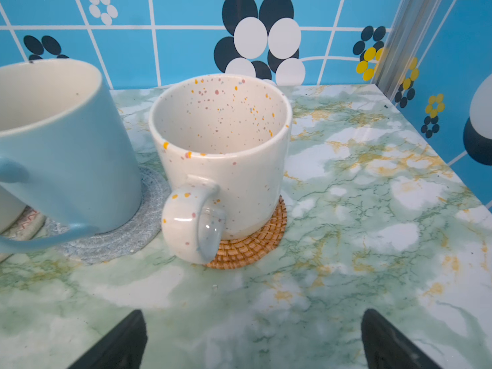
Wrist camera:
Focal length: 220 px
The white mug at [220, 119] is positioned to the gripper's left.
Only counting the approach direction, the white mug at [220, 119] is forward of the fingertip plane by 12.8 cm.
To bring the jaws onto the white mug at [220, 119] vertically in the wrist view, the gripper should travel 5.7 cm up.
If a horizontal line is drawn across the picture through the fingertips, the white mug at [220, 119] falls above it.
